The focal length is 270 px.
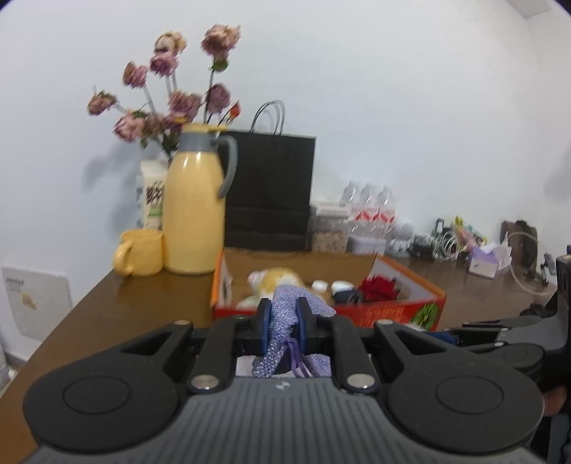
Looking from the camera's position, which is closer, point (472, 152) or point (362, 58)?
point (362, 58)

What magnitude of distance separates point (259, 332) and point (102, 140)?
851 millimetres

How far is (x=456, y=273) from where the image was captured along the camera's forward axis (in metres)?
0.681

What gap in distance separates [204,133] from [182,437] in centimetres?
54.6

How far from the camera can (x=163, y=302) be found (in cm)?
40.0

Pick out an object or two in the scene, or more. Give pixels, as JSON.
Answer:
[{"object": "purple woven pouch", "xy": [286, 314]}]

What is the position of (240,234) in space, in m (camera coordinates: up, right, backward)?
(0.012, -0.112, -0.683)

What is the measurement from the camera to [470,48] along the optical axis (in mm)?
752

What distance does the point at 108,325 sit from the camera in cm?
30.5

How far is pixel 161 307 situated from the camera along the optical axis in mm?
384

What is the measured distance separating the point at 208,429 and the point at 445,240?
1012mm

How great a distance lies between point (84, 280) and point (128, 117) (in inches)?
23.92

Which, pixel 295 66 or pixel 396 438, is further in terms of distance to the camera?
pixel 295 66

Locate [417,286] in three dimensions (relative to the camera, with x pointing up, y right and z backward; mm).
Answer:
(-80, 224, -404)

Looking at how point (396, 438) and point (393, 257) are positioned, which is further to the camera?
point (393, 257)

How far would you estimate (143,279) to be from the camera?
18.50 inches

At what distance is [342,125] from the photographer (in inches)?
30.30

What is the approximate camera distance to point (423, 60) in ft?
2.448
